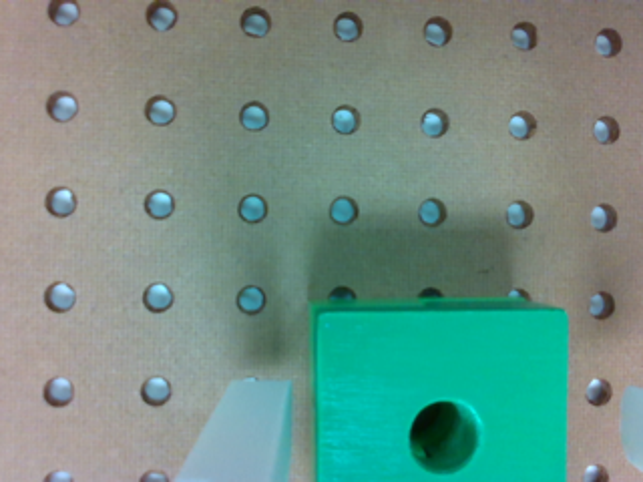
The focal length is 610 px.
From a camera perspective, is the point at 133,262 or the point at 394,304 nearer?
the point at 394,304

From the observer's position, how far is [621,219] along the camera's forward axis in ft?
0.59

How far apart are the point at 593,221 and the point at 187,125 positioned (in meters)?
0.12

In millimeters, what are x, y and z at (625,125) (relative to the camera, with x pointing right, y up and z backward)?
(88, 33, -180)

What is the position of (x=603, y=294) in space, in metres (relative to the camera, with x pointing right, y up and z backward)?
(0.082, -0.016, -0.181)

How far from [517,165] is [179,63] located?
9.8 cm

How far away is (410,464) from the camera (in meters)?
0.06

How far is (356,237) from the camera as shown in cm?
17.3

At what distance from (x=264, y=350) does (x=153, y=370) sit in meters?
0.03

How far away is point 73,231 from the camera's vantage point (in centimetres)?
16.5

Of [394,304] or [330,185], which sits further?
[330,185]

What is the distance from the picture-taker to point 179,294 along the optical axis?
6.62 inches

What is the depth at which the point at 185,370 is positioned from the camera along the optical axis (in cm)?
16.9

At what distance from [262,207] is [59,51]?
0.220ft

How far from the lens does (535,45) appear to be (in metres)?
0.18

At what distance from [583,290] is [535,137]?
0.152 feet

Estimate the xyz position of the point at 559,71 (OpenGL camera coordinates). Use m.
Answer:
(0.068, 0.048, -0.178)

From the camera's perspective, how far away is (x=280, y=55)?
0.557 feet

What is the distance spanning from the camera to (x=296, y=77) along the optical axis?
0.558ft

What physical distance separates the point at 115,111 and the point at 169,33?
0.084 ft

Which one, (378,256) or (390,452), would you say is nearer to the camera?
(390,452)
